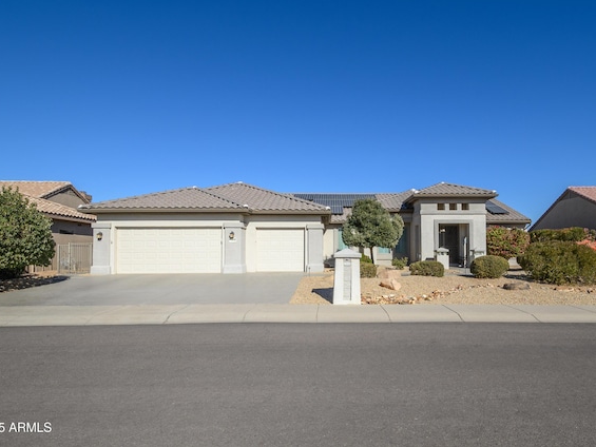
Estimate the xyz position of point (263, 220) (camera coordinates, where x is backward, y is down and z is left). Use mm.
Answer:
(-21018, -131, 1754)

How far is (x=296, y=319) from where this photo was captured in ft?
29.9

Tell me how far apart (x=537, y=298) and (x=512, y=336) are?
16.2 ft

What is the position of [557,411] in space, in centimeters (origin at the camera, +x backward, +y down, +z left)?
(-425, 199, -274)

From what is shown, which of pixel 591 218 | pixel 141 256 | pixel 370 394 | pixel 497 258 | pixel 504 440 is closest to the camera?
pixel 504 440

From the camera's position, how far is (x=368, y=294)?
12.4 metres

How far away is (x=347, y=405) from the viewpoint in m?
4.50

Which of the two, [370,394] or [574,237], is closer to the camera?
[370,394]

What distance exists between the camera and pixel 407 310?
9840 mm

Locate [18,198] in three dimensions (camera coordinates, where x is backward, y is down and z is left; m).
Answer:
(-14.76, -0.86, 9.73)

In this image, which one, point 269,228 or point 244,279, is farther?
point 269,228

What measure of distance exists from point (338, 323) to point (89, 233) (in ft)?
76.9

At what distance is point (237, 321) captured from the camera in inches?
358

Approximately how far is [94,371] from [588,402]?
6.15 metres

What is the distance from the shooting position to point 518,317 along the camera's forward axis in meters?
9.12

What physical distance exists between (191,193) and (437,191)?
13.9 m

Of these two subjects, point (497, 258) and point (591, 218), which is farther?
point (591, 218)

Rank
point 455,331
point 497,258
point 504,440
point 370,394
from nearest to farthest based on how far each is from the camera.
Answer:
point 504,440 → point 370,394 → point 455,331 → point 497,258

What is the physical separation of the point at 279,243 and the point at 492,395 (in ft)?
54.7

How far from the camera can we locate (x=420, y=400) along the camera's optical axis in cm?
461

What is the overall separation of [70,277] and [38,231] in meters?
4.58

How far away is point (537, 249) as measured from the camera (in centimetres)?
1456

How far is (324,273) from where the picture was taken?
20.0 metres
